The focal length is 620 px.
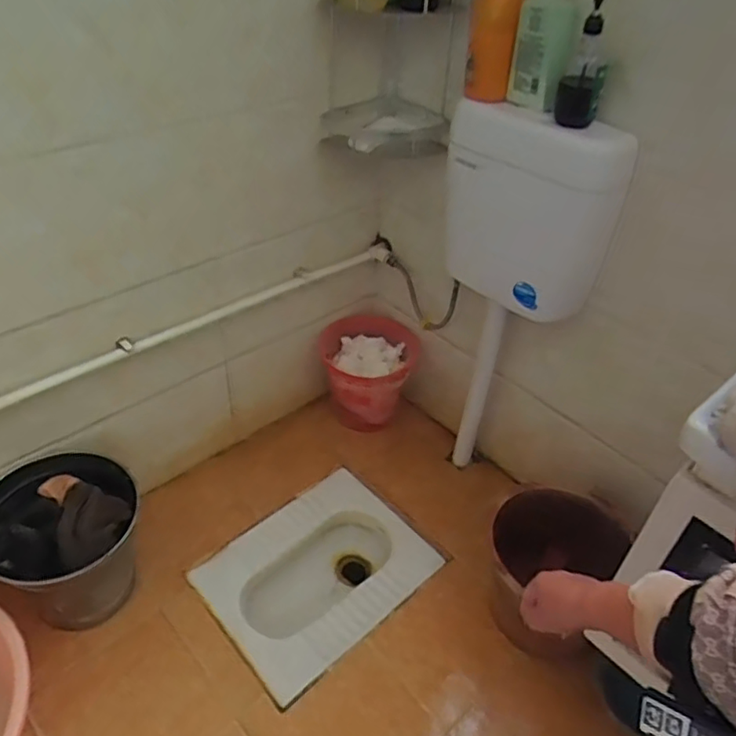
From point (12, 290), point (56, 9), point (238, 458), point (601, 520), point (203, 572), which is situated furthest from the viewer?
point (238, 458)

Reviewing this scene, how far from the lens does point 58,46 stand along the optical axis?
0.915m

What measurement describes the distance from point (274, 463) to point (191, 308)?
0.496 metres

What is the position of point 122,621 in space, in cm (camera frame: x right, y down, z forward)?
(-52.6, 54.2, 132.0)

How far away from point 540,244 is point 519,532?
0.623 m

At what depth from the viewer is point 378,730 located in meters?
1.210

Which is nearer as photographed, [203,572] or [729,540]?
[729,540]

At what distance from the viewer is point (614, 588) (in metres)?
0.554

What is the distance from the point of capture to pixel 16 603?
126.5 cm

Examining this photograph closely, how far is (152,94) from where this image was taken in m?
1.038

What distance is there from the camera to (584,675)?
4.173 feet

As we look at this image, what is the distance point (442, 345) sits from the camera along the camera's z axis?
1702mm

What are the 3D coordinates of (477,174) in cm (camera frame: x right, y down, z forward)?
(21.7, -38.4, 122.3)

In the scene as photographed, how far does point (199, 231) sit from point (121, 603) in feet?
2.684

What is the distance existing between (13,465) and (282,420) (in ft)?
2.224

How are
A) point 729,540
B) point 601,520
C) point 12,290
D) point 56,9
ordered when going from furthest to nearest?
point 601,520 > point 12,290 > point 56,9 > point 729,540

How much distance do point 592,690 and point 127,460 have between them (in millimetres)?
1127

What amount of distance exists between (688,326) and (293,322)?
3.015 feet

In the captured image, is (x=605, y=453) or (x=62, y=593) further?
(x=605, y=453)

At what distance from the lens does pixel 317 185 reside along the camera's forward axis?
1.460 meters

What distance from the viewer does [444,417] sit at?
1.835 meters

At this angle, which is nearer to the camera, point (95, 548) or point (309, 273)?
point (95, 548)

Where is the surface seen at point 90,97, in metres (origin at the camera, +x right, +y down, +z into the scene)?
(-0.443, -0.432, 0.984)
